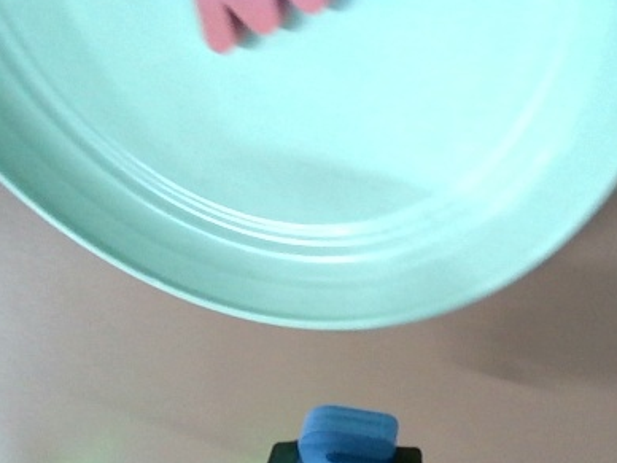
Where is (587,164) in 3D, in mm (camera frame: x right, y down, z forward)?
(61, -15, 129)

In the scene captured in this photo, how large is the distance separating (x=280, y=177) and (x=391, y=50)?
0.180ft

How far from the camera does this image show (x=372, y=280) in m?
0.183

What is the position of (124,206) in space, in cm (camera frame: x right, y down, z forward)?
(-5.9, -0.8, 20.9)

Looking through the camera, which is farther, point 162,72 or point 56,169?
point 56,169

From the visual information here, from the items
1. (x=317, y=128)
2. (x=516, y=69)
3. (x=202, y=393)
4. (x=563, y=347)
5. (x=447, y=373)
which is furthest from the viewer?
(x=202, y=393)

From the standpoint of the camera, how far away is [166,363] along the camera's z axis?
29.1cm

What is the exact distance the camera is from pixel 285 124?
177 mm

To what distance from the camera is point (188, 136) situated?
193mm

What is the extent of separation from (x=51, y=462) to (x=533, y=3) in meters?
0.414

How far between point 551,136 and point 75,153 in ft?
0.474

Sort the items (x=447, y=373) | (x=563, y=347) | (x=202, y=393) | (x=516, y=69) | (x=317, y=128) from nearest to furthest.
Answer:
(x=516, y=69), (x=317, y=128), (x=563, y=347), (x=447, y=373), (x=202, y=393)

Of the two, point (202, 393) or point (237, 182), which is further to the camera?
point (202, 393)

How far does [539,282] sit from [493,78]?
0.228 feet

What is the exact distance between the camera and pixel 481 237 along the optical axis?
0.160 meters

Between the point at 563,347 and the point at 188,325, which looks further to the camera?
the point at 188,325

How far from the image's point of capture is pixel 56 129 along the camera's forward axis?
202 millimetres

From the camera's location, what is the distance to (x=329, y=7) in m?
0.151

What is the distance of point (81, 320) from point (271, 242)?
135 mm

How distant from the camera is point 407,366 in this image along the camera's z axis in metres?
0.230

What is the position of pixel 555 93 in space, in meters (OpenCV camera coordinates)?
(0.056, -0.032, 0.137)

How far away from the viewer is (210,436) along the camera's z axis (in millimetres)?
321

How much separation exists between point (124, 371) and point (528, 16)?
0.252 metres
